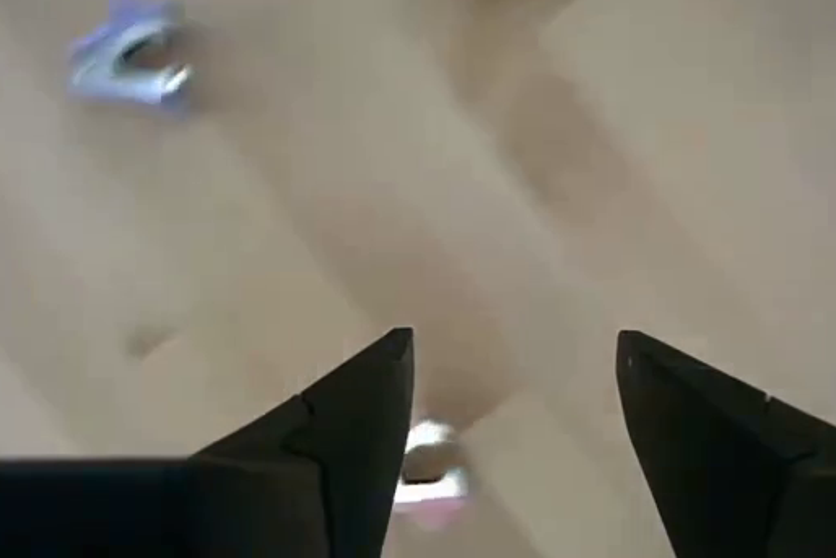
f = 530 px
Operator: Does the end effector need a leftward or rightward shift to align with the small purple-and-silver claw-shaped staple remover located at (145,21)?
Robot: left
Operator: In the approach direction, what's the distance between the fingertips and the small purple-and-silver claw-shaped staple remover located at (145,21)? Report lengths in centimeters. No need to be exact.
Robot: about 14 cm
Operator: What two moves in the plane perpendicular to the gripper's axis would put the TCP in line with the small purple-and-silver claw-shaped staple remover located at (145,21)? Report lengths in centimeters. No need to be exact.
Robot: left by 15 cm / up by 7 cm
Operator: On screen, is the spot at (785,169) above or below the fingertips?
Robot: above
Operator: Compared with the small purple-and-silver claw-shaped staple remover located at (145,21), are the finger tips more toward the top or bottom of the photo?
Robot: bottom
